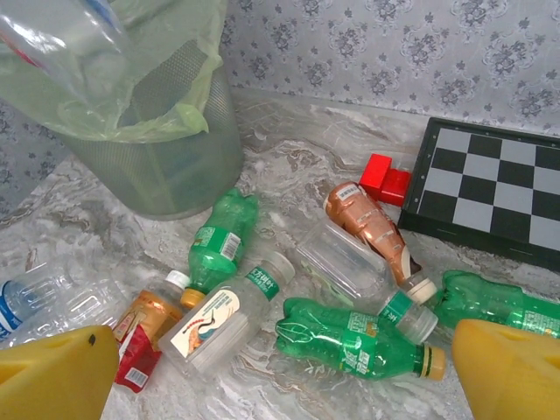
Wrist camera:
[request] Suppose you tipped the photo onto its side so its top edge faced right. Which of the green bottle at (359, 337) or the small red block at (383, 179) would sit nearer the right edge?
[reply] the small red block
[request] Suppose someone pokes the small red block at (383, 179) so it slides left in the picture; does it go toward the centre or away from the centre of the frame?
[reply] toward the centre
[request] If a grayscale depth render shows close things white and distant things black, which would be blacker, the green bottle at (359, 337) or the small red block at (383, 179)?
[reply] the small red block
